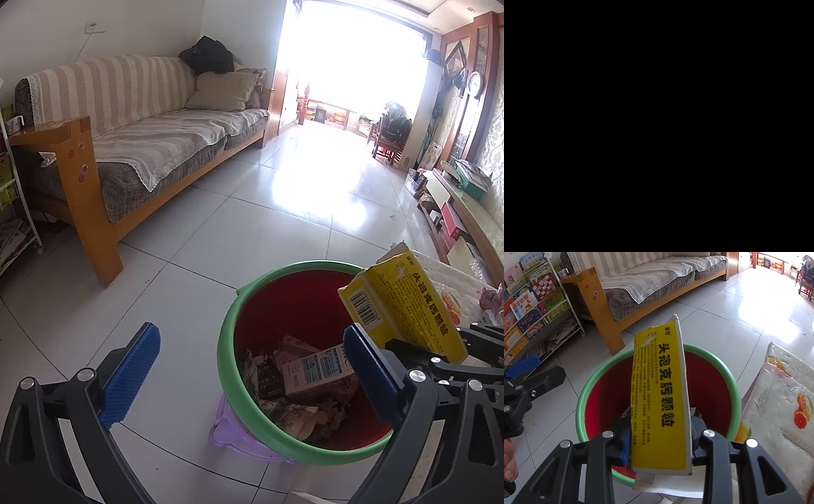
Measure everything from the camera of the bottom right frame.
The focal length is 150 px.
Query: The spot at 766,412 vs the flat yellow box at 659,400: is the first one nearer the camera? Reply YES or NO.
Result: NO
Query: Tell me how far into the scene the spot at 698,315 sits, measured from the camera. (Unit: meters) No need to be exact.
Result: About 1.10 meters from the camera.
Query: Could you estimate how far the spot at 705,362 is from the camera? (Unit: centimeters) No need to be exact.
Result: The spot at 705,362 sits about 23 centimeters away.
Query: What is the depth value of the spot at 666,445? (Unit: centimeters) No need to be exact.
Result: The camera is 7 centimeters from the spot at 666,445.
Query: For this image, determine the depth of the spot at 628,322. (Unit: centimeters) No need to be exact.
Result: About 90 centimeters.
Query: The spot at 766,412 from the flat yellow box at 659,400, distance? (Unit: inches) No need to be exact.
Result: Best guess: 8 inches.
